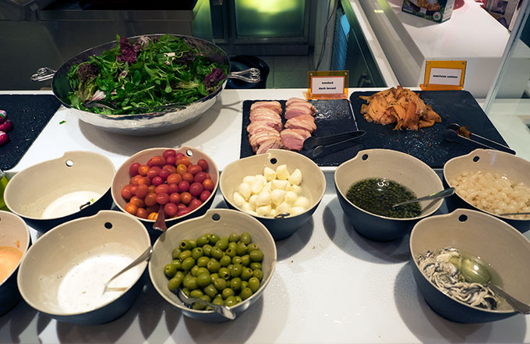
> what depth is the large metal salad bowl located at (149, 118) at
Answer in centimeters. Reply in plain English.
It's roughly 100.2cm from the lens.
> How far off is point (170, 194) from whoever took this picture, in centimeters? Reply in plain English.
Close to 87.8cm.
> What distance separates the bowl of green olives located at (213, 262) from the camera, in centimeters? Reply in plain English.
Estimated at 77.9cm.
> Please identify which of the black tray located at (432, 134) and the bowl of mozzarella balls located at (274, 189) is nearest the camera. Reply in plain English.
The bowl of mozzarella balls sits closer.
